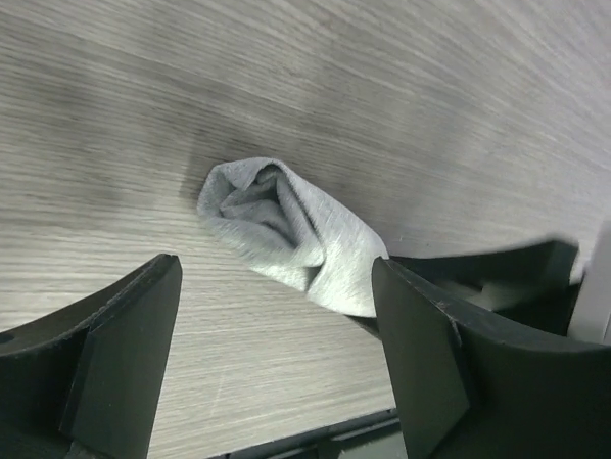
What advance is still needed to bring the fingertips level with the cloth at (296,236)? 0.026 m
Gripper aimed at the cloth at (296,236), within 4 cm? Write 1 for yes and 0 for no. 1
